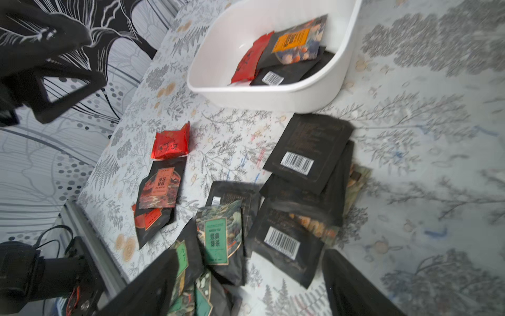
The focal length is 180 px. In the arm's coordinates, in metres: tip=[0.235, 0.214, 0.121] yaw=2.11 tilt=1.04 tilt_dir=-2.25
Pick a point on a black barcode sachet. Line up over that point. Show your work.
Black barcode sachet: at (284, 240)
Going straight down, the gripper lands at: (302, 258)
Gap right in the picture ≈ -0.015 m
Gap up in the picture ≈ 0.016 m
Picture right, in the arm's axes = (cos(yaw), sin(yaw)) = (cos(2.11), sin(2.11)) = (-0.513, 0.858)
Picture up, in the arm's axes = (-sin(yaw), cos(yaw)) = (-0.858, -0.513)
Move = gap right * picture right + gap up * picture up = -0.015 * (-0.513, 0.858) + 0.016 * (-0.858, -0.513) = (-0.006, -0.021) m
New position = tip + move = (0.235, 0.214) + (-0.006, -0.021) = (0.229, 0.193) m
Distance to move = sqrt((-0.006)^2 + (-0.021)^2) = 0.022 m
Lined up to begin with (within 0.02 m)? 0.022 >= 0.02, so no
